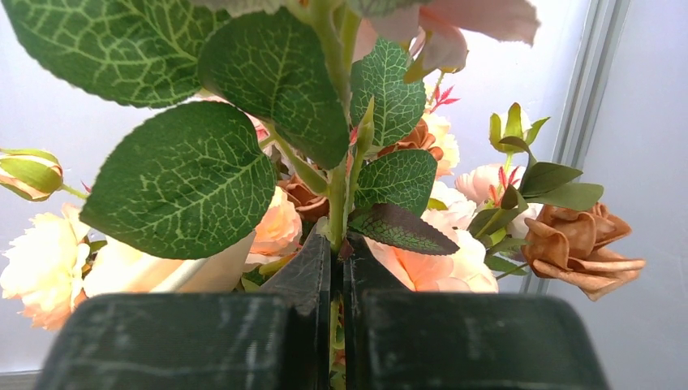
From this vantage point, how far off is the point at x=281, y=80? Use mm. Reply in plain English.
Along the camera's viewing axis, the point at x=281, y=80 is 77 millimeters out.
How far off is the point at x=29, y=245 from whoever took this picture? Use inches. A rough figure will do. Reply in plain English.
Looking through the camera, the point at x=29, y=245 is about 7 inches away.
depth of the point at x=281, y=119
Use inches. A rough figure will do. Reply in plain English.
The point at x=281, y=119 appears at a camera distance of 3 inches.
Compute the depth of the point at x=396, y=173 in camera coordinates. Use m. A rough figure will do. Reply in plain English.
The point at x=396, y=173 sits 0.12 meters from the camera.
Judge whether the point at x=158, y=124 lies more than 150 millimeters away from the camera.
no
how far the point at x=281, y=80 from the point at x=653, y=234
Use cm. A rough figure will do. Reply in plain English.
The segment joining the point at x=281, y=80 and the point at x=653, y=234 has a length of 49 centimeters.
